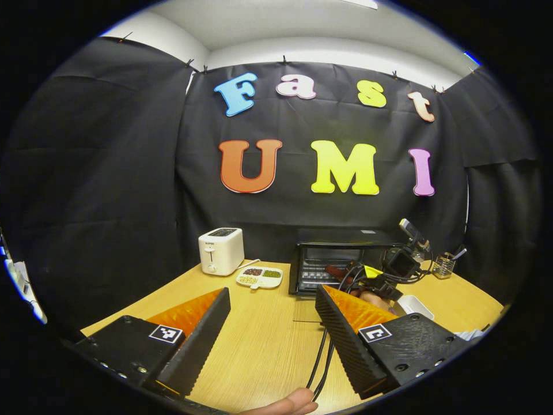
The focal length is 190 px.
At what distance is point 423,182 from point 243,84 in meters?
1.140

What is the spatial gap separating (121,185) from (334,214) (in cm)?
90.9

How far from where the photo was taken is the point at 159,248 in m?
0.683

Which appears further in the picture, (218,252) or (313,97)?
(313,97)

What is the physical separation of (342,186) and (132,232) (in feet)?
3.061

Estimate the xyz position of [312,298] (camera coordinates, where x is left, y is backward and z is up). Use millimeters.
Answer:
(-106, -470, -299)

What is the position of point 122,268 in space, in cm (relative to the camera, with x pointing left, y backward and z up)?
(61.7, -50.5, -27.6)

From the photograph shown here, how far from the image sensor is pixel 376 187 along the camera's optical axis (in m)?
0.782

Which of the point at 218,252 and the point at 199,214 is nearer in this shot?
the point at 218,252

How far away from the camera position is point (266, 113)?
0.829m

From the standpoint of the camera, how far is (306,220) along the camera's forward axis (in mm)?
814

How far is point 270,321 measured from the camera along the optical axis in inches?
14.28

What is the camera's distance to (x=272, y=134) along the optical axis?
83.4 centimetres

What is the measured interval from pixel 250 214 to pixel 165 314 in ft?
2.442

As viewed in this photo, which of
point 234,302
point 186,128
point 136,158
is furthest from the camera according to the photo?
point 186,128

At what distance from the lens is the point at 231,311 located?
394 mm

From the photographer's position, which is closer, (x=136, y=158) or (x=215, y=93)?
(x=136, y=158)

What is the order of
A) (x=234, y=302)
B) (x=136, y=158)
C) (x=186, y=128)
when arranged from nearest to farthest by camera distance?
(x=234, y=302)
(x=136, y=158)
(x=186, y=128)

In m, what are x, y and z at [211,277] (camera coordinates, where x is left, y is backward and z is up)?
(0.225, -0.568, -0.275)

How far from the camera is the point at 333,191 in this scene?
2.656 feet

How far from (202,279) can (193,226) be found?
37.6 cm

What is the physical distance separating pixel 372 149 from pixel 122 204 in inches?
44.60

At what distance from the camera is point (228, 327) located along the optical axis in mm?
330
